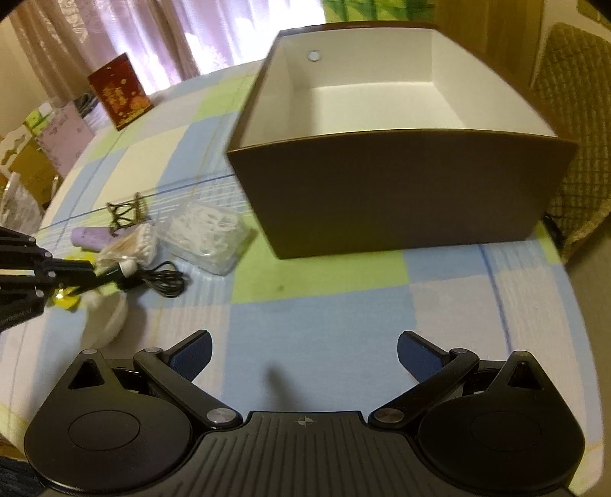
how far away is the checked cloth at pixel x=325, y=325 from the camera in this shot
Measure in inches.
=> 8.3
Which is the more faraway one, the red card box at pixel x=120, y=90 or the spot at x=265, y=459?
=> red card box at pixel x=120, y=90
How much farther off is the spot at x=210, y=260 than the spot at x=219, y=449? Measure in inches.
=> 7.8
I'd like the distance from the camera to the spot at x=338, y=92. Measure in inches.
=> 15.5
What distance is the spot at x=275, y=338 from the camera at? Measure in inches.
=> 8.3
